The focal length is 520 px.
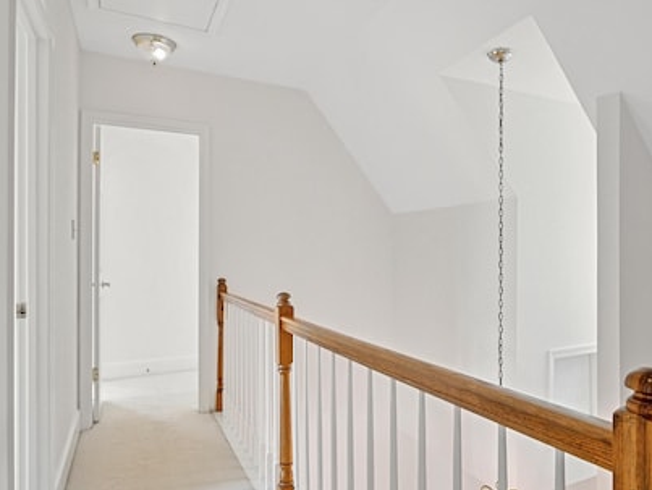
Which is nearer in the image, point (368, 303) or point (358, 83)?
point (358, 83)

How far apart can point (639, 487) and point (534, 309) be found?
3153mm

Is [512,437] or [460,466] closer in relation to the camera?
[460,466]

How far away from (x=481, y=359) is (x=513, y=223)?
3.53ft

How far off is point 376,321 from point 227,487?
2287 mm

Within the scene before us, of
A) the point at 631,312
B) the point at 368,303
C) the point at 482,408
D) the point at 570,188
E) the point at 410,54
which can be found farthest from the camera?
the point at 368,303

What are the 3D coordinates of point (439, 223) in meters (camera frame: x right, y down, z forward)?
(0.93, -0.17, 4.20)

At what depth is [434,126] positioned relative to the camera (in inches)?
140

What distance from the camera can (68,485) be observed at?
2.70m

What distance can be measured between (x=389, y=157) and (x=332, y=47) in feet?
3.27

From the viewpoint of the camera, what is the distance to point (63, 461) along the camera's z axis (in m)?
2.73

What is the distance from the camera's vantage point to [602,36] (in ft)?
6.56

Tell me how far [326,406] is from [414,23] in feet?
10.5

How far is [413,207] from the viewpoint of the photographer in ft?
14.6

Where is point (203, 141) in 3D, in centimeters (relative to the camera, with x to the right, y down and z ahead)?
(-88, -76, 407)

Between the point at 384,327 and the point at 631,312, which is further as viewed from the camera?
the point at 384,327

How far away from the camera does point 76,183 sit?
3.65 m

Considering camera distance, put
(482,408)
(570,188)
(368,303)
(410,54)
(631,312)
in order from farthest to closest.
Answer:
(368,303) → (570,188) → (410,54) → (631,312) → (482,408)

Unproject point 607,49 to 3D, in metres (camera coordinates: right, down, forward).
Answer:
(1.15, -0.80, 2.02)

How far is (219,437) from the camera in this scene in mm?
3387

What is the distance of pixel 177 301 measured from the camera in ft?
19.4

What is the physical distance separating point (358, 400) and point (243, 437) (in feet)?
5.05

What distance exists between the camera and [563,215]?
368cm
